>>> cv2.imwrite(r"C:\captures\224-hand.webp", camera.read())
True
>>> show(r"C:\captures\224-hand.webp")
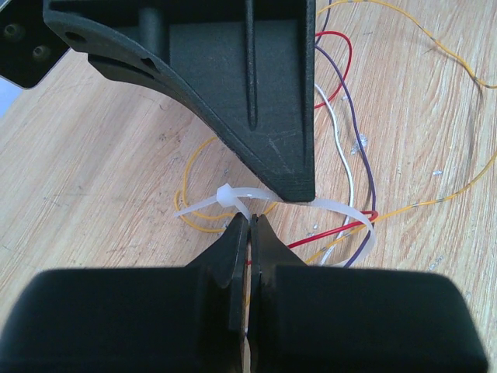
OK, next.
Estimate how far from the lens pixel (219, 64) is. 12.3cm
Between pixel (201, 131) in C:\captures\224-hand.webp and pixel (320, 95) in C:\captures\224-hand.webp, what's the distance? 11.1cm
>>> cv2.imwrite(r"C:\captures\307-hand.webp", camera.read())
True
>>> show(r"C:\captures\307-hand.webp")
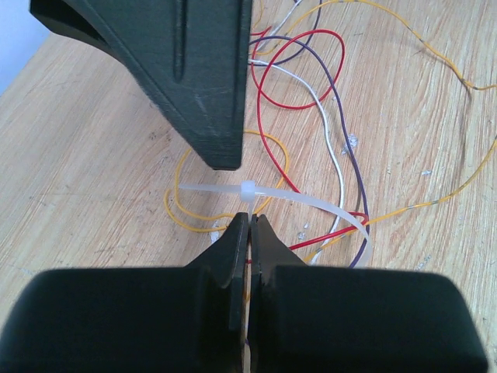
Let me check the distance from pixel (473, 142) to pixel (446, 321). 20.2cm
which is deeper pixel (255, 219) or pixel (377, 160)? Pixel (377, 160)
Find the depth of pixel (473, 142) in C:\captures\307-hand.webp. 18.8cm
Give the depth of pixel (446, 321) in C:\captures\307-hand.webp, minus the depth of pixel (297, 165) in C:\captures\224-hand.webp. -9.0cm
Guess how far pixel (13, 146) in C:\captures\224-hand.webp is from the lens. 40.3cm
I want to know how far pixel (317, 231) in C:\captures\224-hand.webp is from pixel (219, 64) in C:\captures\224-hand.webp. 12.2cm
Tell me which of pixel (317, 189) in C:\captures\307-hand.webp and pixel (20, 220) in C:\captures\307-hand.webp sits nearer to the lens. Pixel (317, 189) in C:\captures\307-hand.webp
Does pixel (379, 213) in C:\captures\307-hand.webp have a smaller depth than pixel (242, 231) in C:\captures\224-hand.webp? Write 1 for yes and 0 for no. 0
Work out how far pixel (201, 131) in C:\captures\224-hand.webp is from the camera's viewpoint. 28.3cm
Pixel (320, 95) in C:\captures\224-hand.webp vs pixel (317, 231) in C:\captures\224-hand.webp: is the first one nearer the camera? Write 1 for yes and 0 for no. 0
